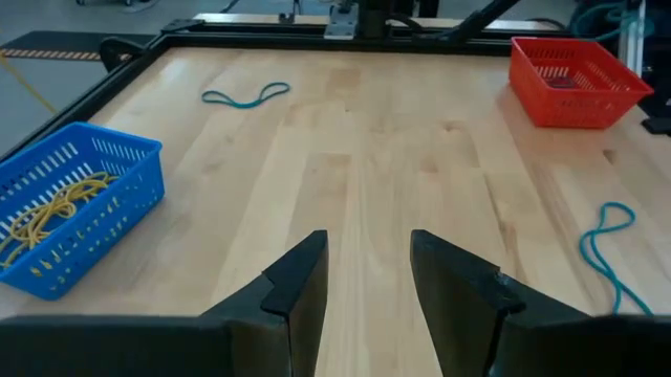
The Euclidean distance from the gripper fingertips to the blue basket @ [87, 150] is 351 millimetres.
